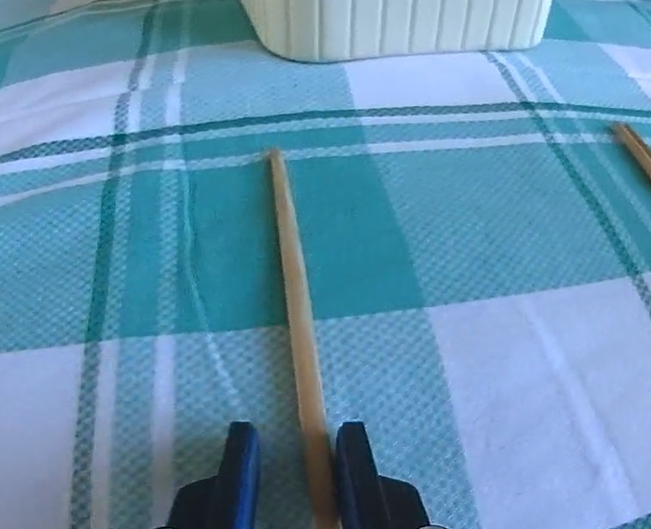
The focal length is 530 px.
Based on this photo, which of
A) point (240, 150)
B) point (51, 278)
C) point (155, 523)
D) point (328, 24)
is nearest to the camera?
point (155, 523)

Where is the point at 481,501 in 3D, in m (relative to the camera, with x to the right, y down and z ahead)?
(0.039, 0.056, 0.115)

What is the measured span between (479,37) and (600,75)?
73 millimetres

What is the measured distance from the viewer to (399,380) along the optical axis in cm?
13.6

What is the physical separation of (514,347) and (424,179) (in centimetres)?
7.1

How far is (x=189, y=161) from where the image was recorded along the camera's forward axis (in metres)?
0.189

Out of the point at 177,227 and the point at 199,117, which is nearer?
the point at 177,227

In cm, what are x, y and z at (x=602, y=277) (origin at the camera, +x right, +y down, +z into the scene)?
(9.2, 0.3, 16.0)

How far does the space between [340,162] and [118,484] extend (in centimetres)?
13.0

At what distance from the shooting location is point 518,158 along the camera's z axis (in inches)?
7.70

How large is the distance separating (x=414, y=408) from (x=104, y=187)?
0.130 meters

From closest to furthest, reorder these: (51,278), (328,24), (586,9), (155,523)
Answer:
(155,523) < (51,278) < (328,24) < (586,9)

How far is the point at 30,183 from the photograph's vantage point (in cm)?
18.0

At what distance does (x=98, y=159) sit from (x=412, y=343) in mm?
136

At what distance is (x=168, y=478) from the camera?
116 millimetres

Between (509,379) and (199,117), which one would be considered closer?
(509,379)

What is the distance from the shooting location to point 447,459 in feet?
0.400

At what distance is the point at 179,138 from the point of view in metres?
0.197

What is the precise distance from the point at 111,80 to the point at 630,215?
0.765 feet

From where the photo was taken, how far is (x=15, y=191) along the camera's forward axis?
0.583 ft

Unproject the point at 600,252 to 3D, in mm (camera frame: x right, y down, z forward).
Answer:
(95, -6, 166)

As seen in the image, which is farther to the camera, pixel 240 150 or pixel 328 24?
pixel 328 24

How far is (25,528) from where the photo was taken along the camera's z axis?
0.341 ft
